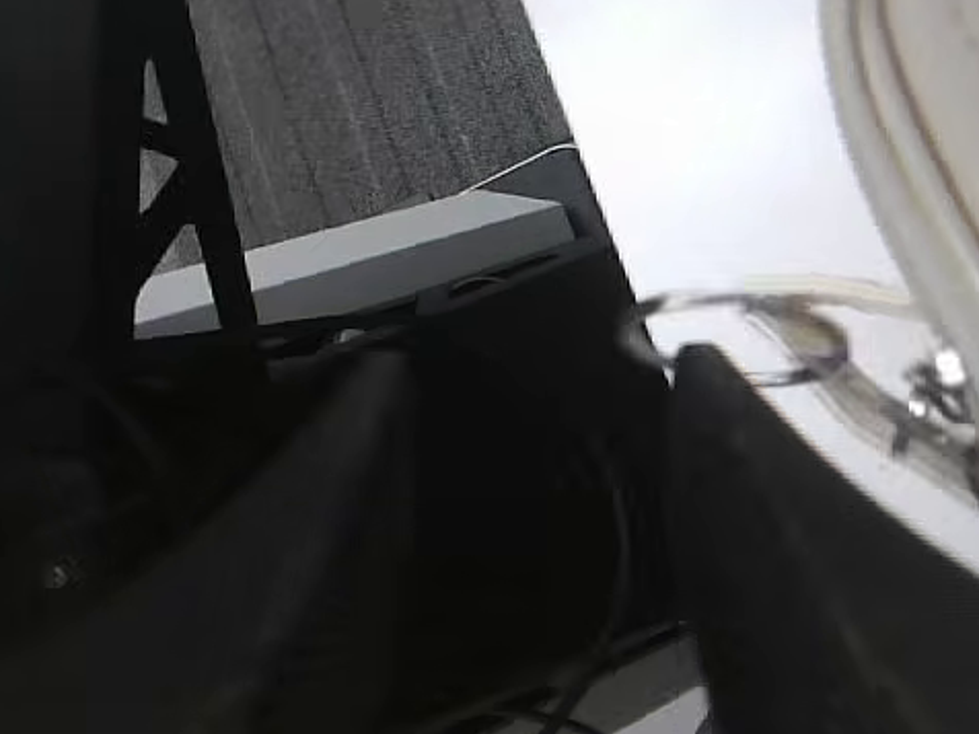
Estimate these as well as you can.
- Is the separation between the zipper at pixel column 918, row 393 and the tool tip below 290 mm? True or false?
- True
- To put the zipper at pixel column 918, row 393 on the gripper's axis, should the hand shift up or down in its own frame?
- Down
